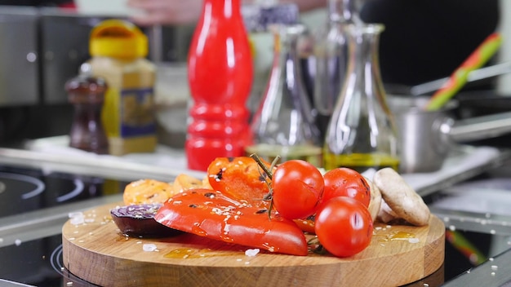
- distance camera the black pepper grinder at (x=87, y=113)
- 1.55 meters
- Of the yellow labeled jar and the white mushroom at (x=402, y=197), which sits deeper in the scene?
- the yellow labeled jar
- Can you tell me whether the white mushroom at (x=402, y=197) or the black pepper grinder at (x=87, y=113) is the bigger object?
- the black pepper grinder
